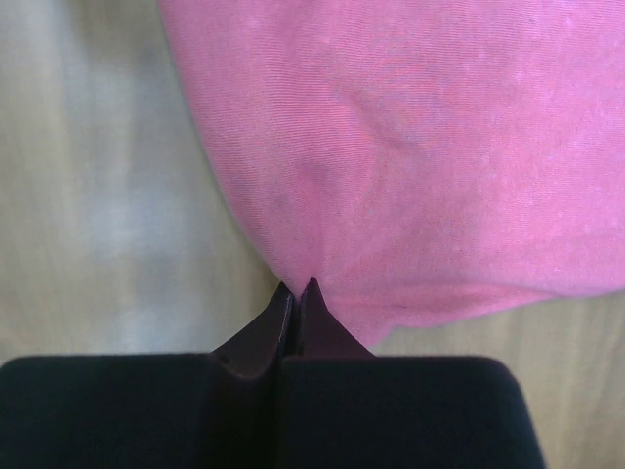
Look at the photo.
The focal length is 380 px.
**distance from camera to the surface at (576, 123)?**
6.0 inches

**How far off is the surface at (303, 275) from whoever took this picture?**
5.6 inches

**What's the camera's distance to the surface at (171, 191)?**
5.6 inches

